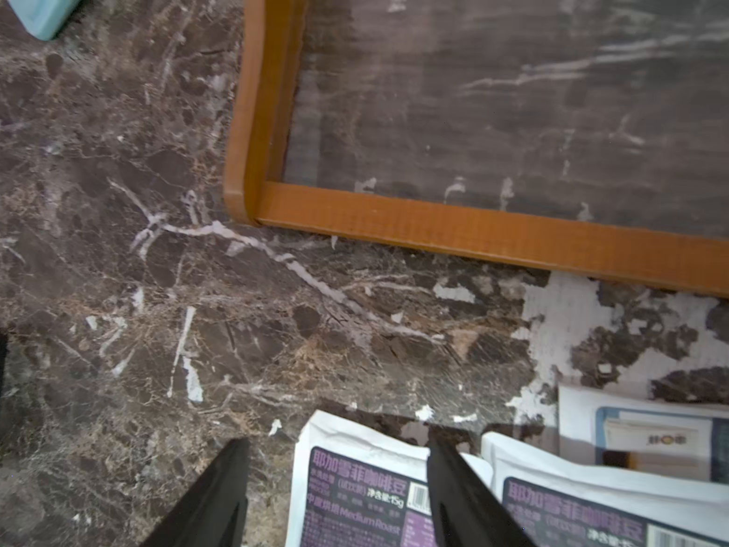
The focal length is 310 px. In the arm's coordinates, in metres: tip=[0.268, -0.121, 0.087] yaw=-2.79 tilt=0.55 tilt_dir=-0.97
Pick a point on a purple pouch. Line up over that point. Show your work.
Purple pouch: at (355, 509)
Going straight down, the gripper lands at: (358, 386)
Offset right in the image ≈ -0.001 m
Offset up in the image ≈ -0.056 m
Image right, in the arm's axes = (cos(yaw), sin(yaw)) = (cos(-2.79), sin(-2.79)) = (-0.939, -0.344)
Image up, in the arm's axes = (-sin(yaw), cos(yaw)) = (0.344, -0.939)
Move = offset right × image right + offset up × image up = -0.001 × (-0.939, -0.344) + (-0.056) × (0.344, -0.939) = (-0.018, 0.053) m
New position = tip + move = (0.268, -0.121) + (-0.018, 0.053) = (0.250, -0.068) m
Distance to move = √((-0.018)² + 0.053²) = 0.056 m
Lined up before the move (within 0.02 m)? 0.056 ≥ 0.02, so no
